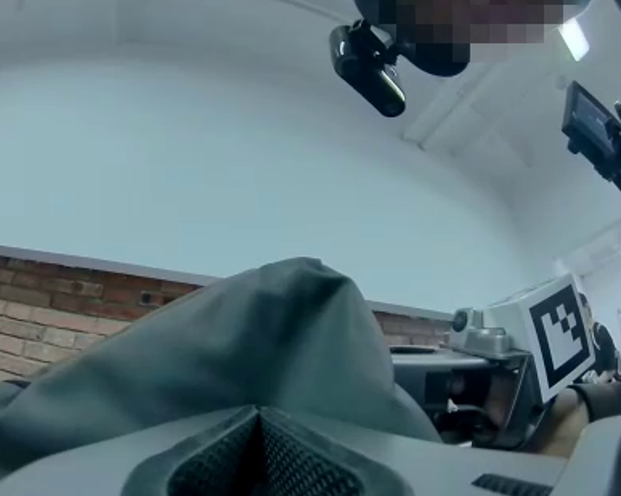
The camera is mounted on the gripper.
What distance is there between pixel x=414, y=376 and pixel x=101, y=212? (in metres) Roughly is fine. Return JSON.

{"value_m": 0.88}

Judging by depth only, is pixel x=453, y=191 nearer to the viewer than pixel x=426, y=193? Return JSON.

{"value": false}

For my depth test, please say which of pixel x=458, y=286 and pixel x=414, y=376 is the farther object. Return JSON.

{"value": "pixel x=458, y=286"}

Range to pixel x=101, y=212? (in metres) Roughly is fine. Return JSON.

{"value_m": 0.60}

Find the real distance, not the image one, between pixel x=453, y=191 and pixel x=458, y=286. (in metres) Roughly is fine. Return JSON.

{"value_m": 0.91}

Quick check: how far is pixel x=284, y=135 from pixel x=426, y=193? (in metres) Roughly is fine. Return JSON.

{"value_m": 0.97}

